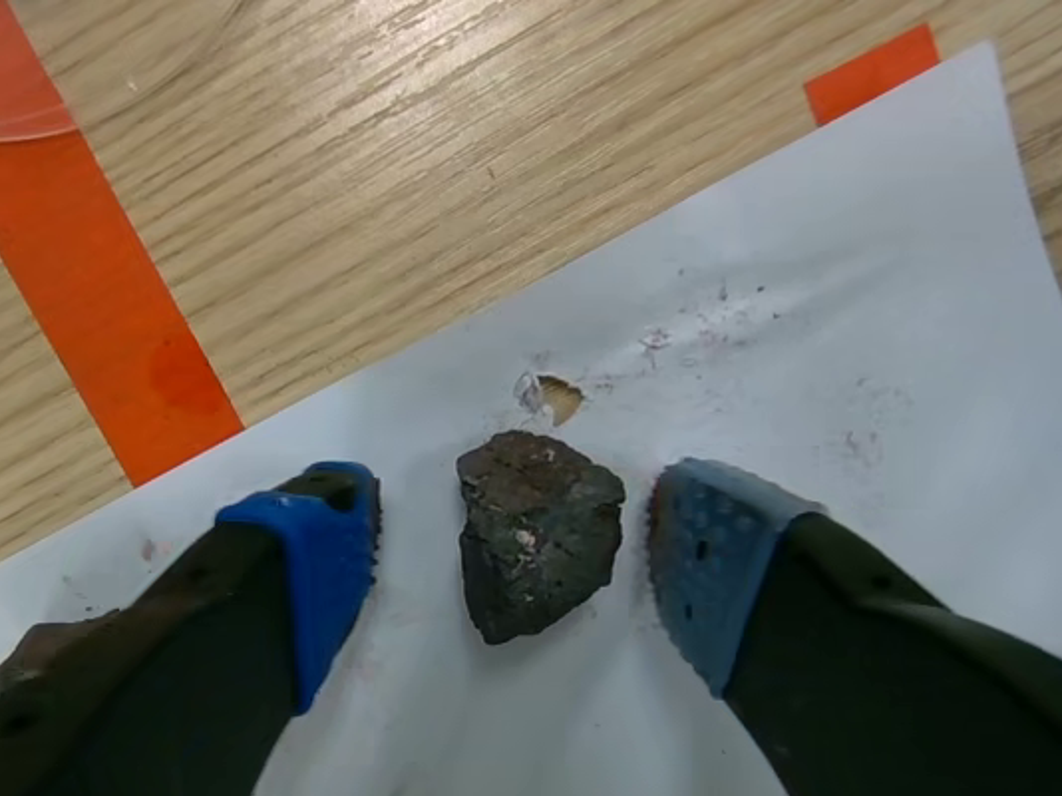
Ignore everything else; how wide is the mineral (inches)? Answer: 0.9
